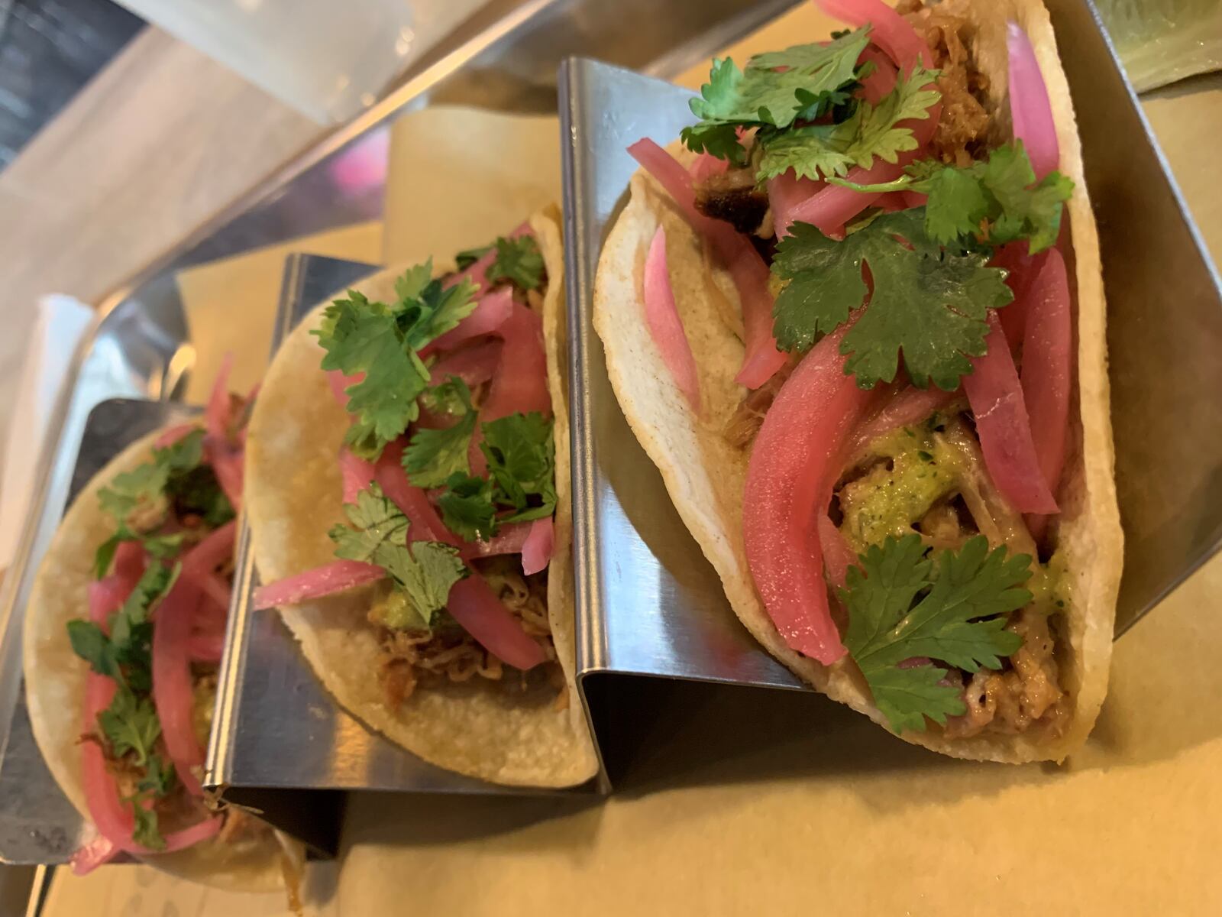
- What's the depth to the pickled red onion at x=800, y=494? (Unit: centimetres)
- Maybe 20.8 centimetres.
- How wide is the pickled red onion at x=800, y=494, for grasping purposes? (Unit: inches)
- Somewhere near 0.6 inches.
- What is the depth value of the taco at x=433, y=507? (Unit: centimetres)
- The depth is 25.3 centimetres.
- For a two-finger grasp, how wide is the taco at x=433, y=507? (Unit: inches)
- Just about 2.7 inches.
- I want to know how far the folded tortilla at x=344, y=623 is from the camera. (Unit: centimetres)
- The depth is 26.4 centimetres.
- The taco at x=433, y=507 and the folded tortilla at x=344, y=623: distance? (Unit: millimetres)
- Roughly 36 millimetres.
